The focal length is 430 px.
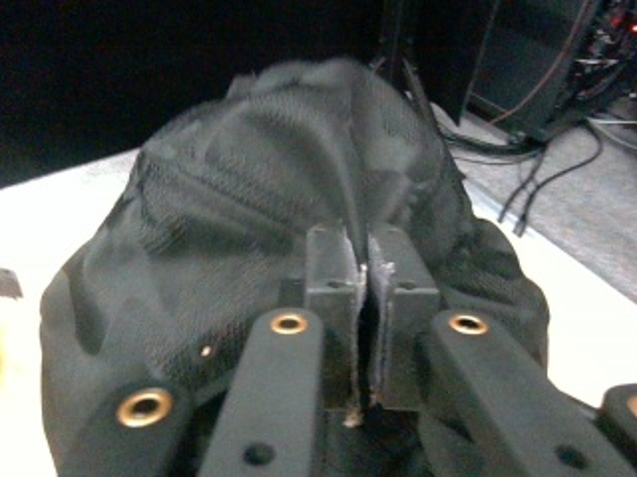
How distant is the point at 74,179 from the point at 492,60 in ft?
4.396

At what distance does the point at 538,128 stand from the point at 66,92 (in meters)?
1.441

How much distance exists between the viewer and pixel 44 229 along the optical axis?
0.471 m

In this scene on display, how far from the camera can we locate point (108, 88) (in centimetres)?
101.8

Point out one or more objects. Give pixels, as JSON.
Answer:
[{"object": "cap", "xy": [287, 169]}]

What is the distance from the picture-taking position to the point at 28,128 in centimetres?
96.4

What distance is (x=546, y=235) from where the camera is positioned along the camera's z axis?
4.297 feet

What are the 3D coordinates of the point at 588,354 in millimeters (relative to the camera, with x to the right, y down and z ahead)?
(234, 101, 379)

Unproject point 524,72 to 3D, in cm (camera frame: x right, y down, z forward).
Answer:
(66.4, -53.7, 140.3)

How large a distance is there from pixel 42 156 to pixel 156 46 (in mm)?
379

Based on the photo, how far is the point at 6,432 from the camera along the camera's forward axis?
32.3 centimetres

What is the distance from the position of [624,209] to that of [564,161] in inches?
10.38

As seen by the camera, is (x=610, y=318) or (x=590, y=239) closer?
(x=610, y=318)

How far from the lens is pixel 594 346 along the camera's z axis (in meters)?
0.384

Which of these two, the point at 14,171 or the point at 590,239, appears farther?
the point at 590,239

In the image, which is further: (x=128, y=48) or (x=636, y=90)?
(x=636, y=90)

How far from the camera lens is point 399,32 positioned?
53.11 inches

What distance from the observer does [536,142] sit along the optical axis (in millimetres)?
1623
